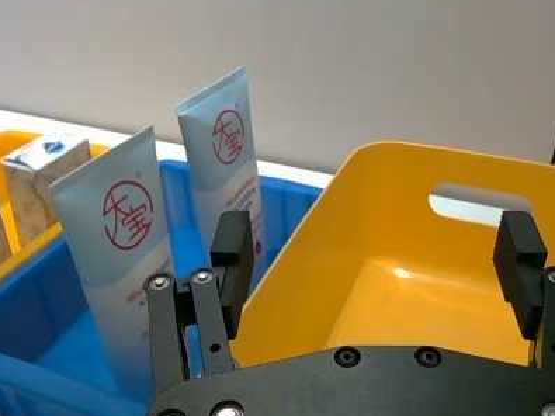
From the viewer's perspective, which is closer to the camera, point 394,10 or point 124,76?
point 394,10

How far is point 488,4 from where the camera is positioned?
45.4 centimetres

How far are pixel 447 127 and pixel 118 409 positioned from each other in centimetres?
38.3

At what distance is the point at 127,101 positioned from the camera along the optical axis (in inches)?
26.24

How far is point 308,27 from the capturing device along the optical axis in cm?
52.2

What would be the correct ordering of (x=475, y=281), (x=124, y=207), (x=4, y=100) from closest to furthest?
(x=124, y=207), (x=475, y=281), (x=4, y=100)

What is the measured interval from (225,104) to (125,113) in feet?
1.159

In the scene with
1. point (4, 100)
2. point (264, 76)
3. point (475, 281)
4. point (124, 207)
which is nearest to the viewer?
point (124, 207)

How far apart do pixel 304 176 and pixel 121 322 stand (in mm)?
310

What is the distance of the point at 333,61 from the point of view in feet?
1.737

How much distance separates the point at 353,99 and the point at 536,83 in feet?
0.561

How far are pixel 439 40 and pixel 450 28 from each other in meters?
0.014

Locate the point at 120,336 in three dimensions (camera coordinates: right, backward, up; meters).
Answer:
(-0.092, -0.338, -0.076)

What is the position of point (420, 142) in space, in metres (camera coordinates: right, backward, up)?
(0.143, -0.539, 0.065)

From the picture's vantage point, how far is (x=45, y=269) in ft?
1.315

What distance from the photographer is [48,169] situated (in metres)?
0.436

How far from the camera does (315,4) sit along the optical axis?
508mm

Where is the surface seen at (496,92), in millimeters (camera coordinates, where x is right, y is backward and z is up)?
(200, -486, 106)

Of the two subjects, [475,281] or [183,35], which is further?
[183,35]

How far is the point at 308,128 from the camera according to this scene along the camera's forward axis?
1.908ft

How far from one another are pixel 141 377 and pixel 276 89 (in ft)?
1.072

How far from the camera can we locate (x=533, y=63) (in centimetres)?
46.2
